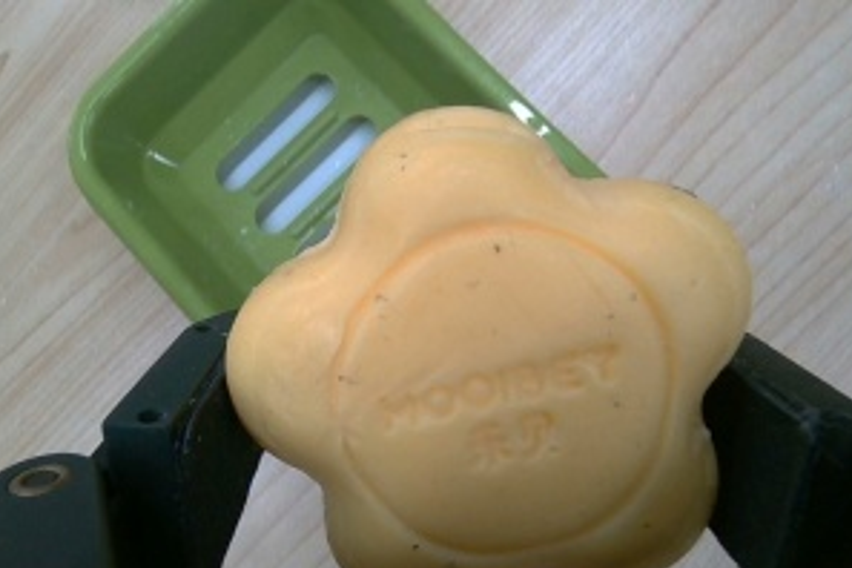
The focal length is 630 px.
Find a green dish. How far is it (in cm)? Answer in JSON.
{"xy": [219, 159], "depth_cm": 17.5}
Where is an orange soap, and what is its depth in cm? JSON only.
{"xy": [489, 357], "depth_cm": 5.9}
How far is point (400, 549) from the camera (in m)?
0.06
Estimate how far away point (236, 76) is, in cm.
17.1
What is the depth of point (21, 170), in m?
0.20
